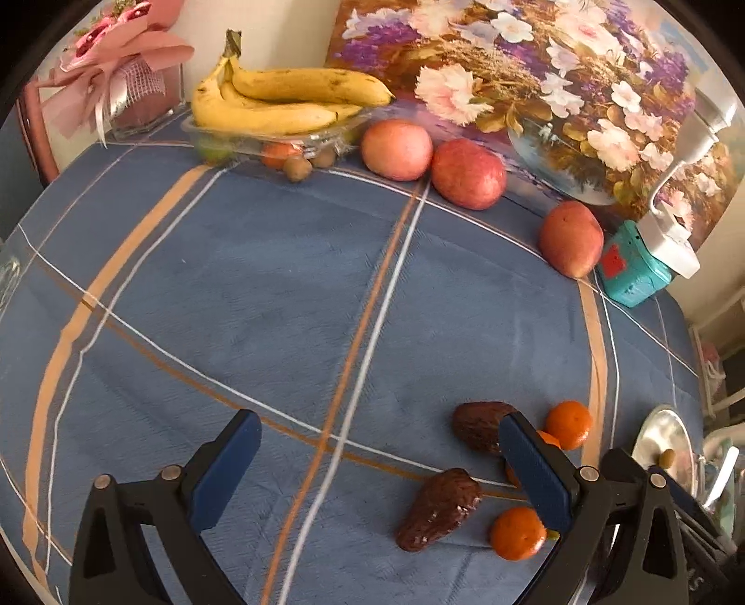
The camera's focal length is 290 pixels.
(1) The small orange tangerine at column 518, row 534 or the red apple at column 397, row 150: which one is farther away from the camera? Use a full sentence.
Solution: Of the pair the small orange tangerine at column 518, row 534 and the red apple at column 397, row 150, the one farther out is the red apple.
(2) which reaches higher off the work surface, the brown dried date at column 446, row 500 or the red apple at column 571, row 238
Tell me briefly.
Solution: The one that's taller is the red apple.
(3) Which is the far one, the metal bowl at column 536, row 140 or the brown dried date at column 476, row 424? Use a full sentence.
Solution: Looking at the metal bowl at column 536, row 140 and the brown dried date at column 476, row 424, the one further back is the metal bowl.
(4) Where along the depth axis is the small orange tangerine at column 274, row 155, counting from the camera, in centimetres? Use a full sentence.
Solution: The z-distance from the camera to the small orange tangerine at column 274, row 155 is 20.6cm.
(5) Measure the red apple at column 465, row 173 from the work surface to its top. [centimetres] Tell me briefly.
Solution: The red apple at column 465, row 173 stands 5.1cm high.
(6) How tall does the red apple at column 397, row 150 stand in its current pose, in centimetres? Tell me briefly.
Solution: The red apple at column 397, row 150 stands 5.0cm high.
